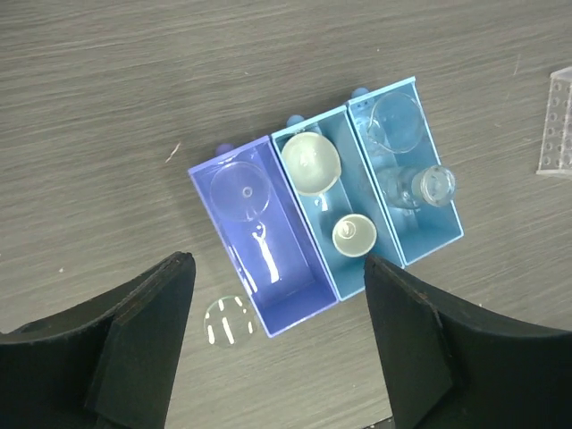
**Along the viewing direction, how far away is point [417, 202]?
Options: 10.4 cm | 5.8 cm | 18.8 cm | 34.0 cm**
34.0 cm

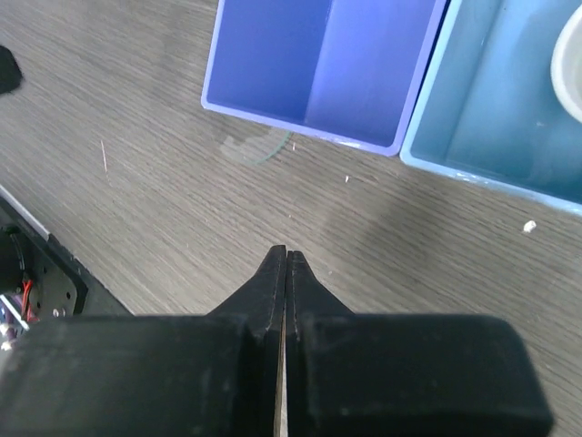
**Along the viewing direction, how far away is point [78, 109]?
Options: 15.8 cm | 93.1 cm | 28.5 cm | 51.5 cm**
28.5 cm

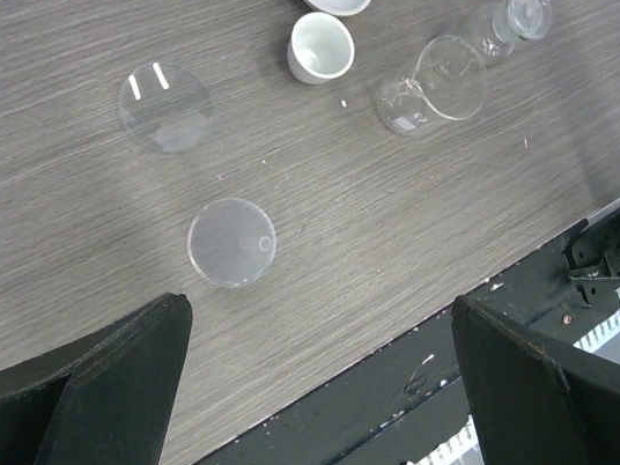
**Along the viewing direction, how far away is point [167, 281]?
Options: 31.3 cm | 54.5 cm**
31.3 cm

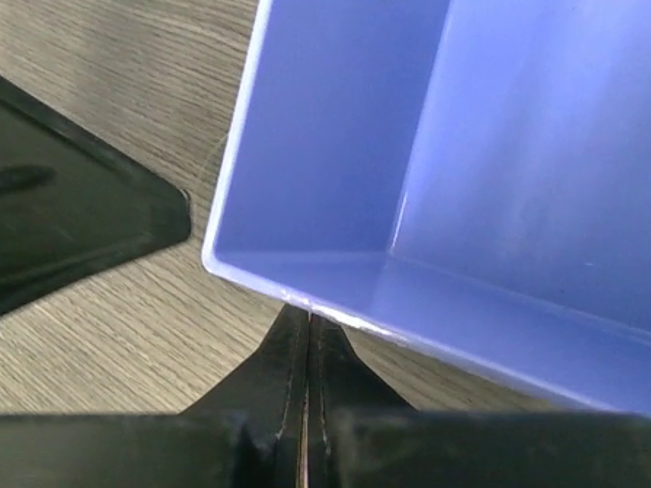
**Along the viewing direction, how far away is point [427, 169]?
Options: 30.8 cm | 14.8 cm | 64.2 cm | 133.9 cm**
14.8 cm

